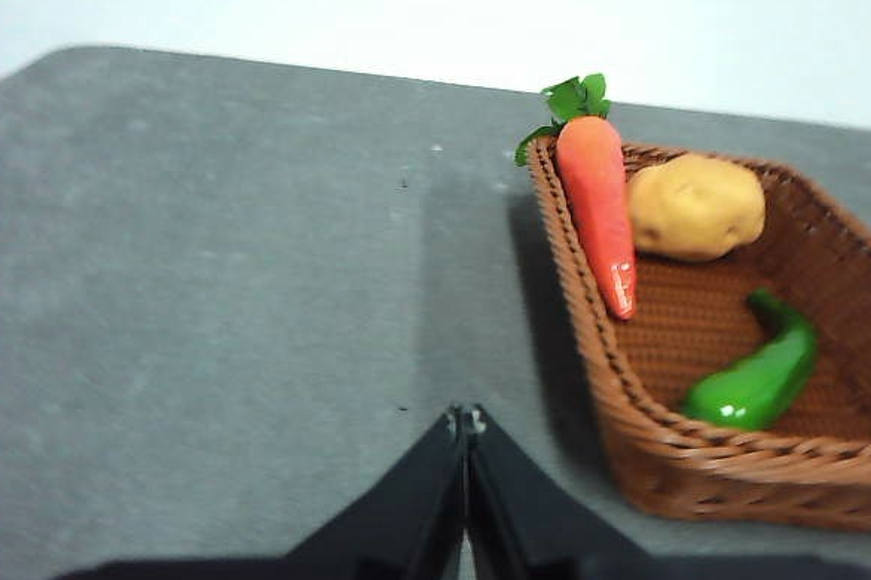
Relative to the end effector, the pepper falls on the right.
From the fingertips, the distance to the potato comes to 31.3 cm.
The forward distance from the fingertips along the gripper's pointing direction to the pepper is 15.0 cm.
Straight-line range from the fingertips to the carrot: 27.8 cm.
